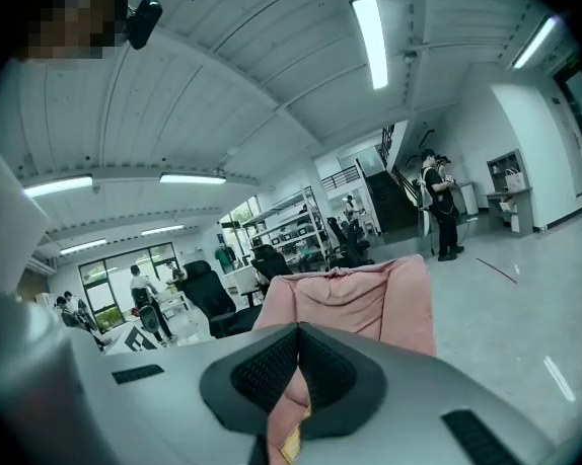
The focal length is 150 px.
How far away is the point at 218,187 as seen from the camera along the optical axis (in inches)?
138.86

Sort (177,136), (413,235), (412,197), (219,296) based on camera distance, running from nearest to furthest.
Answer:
(219,296)
(177,136)
(413,235)
(412,197)

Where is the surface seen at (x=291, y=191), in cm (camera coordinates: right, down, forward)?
(0.9, -117.5, 437.7)

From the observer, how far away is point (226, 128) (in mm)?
1986

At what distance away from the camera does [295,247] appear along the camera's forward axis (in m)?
3.331

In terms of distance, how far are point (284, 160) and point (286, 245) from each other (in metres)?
2.023

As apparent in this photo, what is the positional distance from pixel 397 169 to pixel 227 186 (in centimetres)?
576.0

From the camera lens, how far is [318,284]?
54.8 centimetres

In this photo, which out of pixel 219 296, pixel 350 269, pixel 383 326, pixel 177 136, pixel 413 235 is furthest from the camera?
pixel 413 235

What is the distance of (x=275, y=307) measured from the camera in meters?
0.597

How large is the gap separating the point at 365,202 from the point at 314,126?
311.1 centimetres

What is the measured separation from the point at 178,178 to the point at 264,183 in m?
2.185

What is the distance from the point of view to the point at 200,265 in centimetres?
149.2

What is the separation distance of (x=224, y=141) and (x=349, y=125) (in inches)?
95.51

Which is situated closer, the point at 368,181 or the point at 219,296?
the point at 219,296

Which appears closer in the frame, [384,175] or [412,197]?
[412,197]

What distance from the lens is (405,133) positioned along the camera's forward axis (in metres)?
2.908

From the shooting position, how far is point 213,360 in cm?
4.9

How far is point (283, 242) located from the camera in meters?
3.364

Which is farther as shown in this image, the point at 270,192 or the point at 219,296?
the point at 270,192

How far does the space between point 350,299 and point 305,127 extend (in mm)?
2849

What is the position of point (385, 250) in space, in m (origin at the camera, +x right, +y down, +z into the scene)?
(1.979, 0.358, 2.846)

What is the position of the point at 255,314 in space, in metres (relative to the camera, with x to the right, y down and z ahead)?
(-0.353, 0.780, 1.328)
